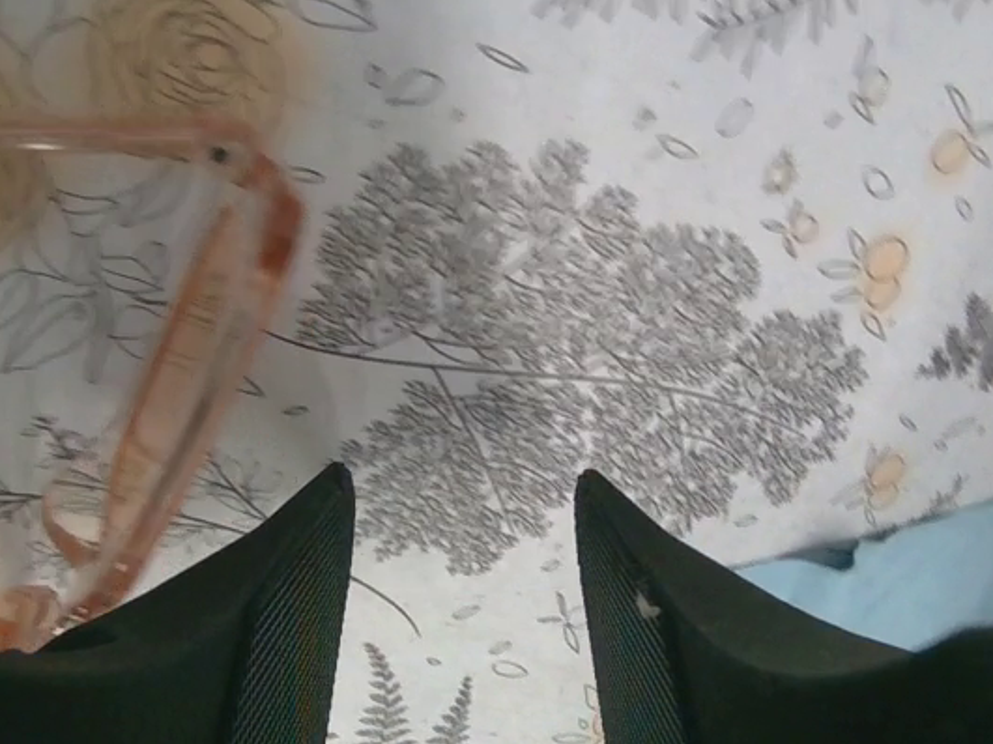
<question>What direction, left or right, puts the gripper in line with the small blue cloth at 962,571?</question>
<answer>Right</answer>
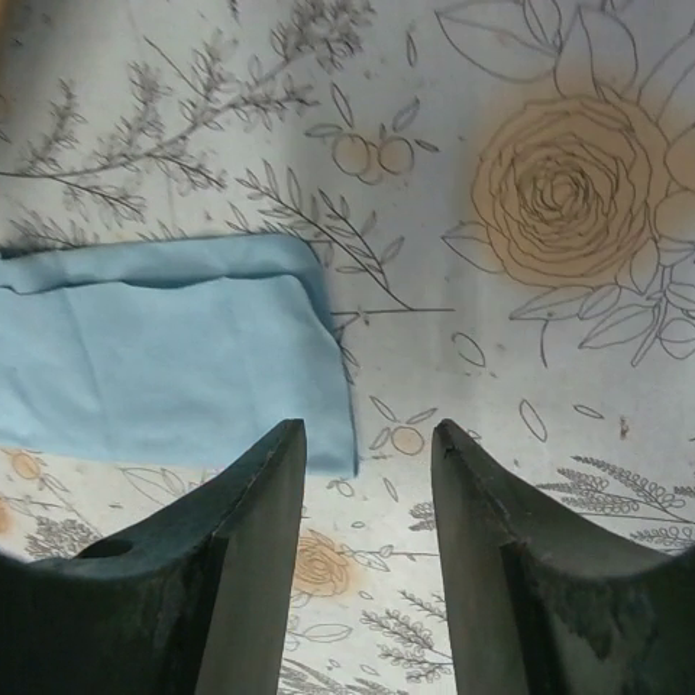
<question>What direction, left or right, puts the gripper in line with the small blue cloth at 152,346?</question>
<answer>Left</answer>
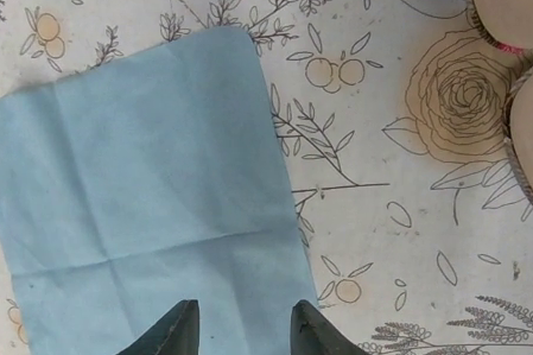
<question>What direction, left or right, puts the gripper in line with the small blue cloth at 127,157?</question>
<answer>Left</answer>
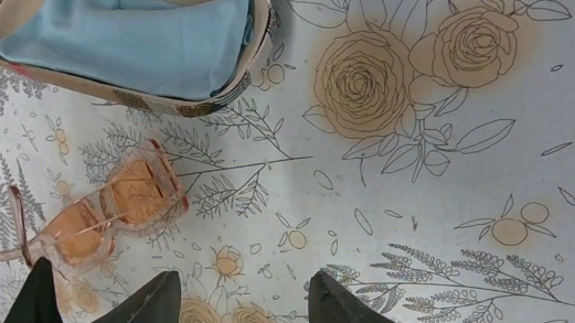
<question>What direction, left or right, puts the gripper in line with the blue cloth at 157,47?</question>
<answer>Left</answer>
